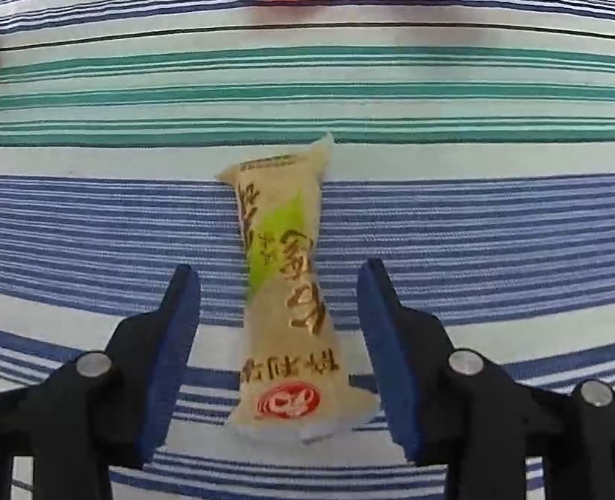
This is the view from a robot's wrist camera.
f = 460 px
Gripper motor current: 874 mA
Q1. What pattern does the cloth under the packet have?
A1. Stripes in blue, green and white.

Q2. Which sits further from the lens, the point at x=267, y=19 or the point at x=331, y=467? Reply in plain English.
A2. I think the point at x=267, y=19.

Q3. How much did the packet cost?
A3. The photo doesn't show what the packet cost, so I can't tell.

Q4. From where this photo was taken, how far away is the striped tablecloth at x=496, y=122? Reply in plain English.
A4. It's about 16.8 cm away.

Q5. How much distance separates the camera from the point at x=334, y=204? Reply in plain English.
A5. It's about 16.0 cm away.

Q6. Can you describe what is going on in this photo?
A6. A long, narrow tan packet with brown writing, a green patch and a red oval logo lies on a cloth with blue, green and white stripes. The two dark fingers of a gripper reach in from the bottom corners, one on each side of the packet's lower part. Part of something red shows at the top edge.

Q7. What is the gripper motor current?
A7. 874 mA.

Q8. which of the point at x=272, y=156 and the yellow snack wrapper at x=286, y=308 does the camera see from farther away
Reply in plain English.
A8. the point at x=272, y=156

